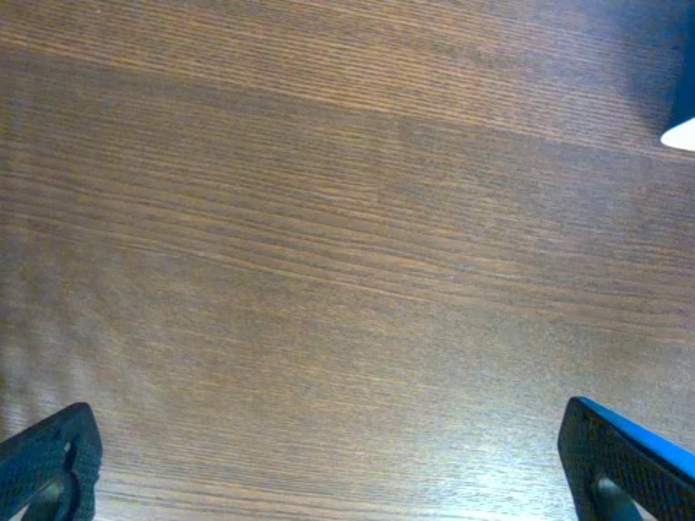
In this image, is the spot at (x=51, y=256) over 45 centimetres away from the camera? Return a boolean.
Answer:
false
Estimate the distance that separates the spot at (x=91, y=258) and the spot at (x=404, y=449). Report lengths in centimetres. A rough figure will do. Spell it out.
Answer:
twenty-three centimetres
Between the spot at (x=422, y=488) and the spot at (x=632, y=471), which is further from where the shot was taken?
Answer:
the spot at (x=422, y=488)
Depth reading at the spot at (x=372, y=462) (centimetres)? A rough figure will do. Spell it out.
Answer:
thirty centimetres
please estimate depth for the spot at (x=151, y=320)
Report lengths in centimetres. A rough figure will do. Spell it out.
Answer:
twenty-nine centimetres
